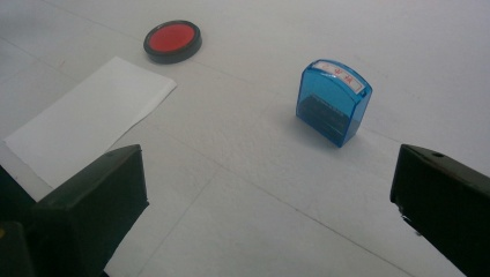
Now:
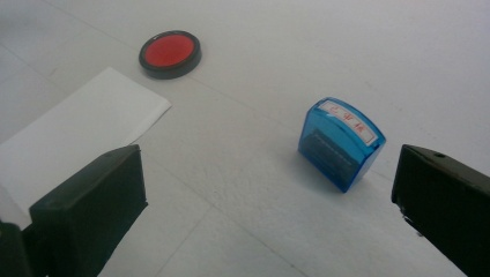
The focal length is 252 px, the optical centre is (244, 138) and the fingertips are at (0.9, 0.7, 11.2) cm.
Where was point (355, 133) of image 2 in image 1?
[345, 83]
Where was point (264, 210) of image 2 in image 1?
[268, 166]
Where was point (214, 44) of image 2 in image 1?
[213, 31]
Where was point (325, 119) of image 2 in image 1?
[318, 75]
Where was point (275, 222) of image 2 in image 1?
[279, 175]
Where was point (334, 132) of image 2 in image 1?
[327, 86]
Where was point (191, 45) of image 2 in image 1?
[192, 32]
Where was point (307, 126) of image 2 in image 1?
[303, 86]
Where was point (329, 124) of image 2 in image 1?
[322, 79]
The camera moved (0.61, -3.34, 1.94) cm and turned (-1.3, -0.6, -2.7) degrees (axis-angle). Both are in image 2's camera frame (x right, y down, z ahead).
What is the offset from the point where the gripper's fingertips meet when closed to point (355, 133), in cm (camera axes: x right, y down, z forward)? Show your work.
Same point in image 1: (345, 83)
Lens distortion: small
With the camera's turn undone = (345, 83) rotated by (1.3, 0.6, 2.7) degrees = (351, 82)
Disparity in y = 82 - 133 = -51 px
Pixels from centre = 82 - 138 = -56 px
Depth = (focal length * move down - pixels from centre * move ahead) / disparity = (252 * (-3.34) - (-56) * 1.94) / (-51) = (-841.68 - (-108.64)) / (-51) = -733.04 / (-51) = 14.4 cm
Right of the camera = (x - centre x) * depth / focal length = (355 - 244) * 14.4 / 252 = 6.3 cm
Down from the camera = (y - centre y) * depth / focal length = (133 - 138) * 14.4 / 252 = -0.3 cm
Offset = (right, down, depth) - fingertips = (6.3, -0.3, 14.4) - (0.9, 0.7, 11.2) = (5.4, -1.0, 3.2) cm
Would closing now pinch that exact spot? no
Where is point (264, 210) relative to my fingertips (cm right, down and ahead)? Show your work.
Same point in image 1: (268, 166)
Lens distortion: small
With the camera's turn undone = (268, 166) rotated by (1.3, 0.6, 2.7) degrees = (269, 161)
Disparity in y = 161 - 210 = -49 px
Pixels from centre = 161 - 138 = 23 px
Depth = (focal length * move down - pixels from centre * move ahead) / disparity = (252 * (-3.34) - 23 * 1.94) / (-49) = (-841.68 - 44.62) / (-49) = -886.3 / (-49) = 18.1 cm
Right of the camera = (x - centre x) * depth / focal length = (264 - 244) * 18.1 / 252 = 1.4 cm
Down from the camera = (y - centre y) * depth / focal length = (210 - 138) * 18.1 / 252 = 5.2 cm
Offset = (right, down, depth) - fingertips = (1.4, 5.2, 18.1) - (0.9, 0.7, 11.2) = (0.5, 4.5, 6.9) cm
Would closing now pinch that exact spot? no
